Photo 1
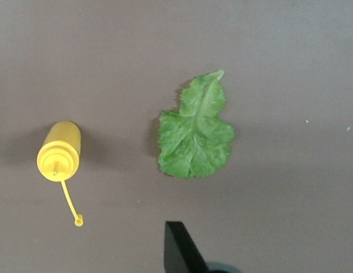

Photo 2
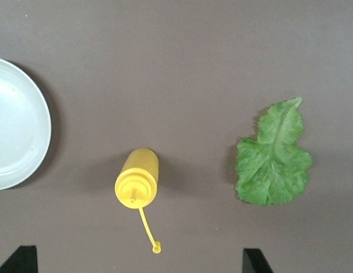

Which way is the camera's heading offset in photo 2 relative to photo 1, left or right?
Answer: left
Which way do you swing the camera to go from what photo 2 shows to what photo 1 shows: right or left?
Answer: right
